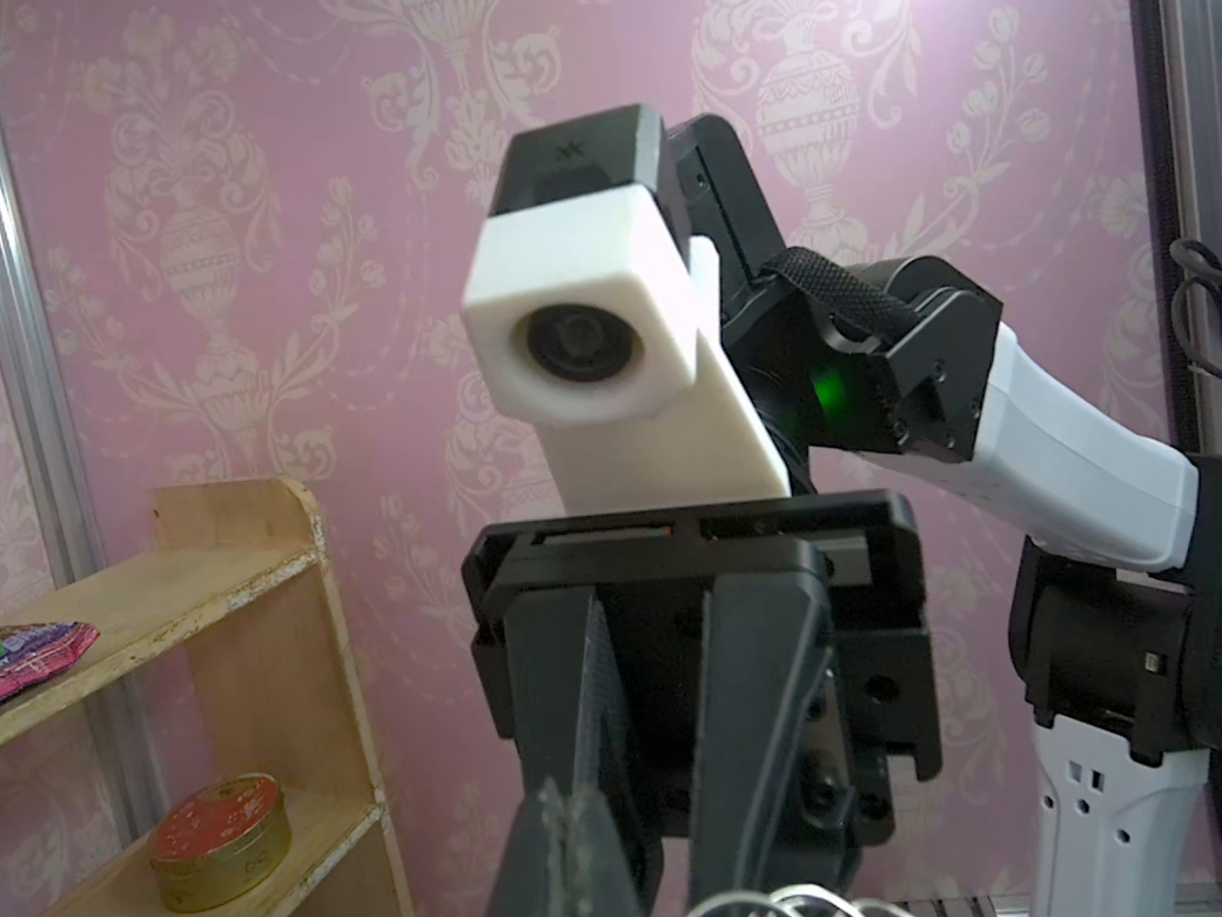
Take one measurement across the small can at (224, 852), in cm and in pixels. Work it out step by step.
Real size ≈ 8.6 cm
Edges: (202, 790), (240, 894)
Size in the image = sqrt((240 - 202)^2 + (894 - 790)^2) = 111 px
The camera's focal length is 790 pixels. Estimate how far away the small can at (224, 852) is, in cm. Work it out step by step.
Distance = focal length * real size / size in the image = 790 * 8.6 / 111 = 61.2 cm
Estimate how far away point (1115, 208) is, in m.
0.61
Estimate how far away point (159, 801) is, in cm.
82.7
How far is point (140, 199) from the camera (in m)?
0.74
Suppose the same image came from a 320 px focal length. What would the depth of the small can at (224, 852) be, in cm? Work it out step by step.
Distance = focal length * real size / size in the image = 320 * 8.6 / 111 = 24.8 cm
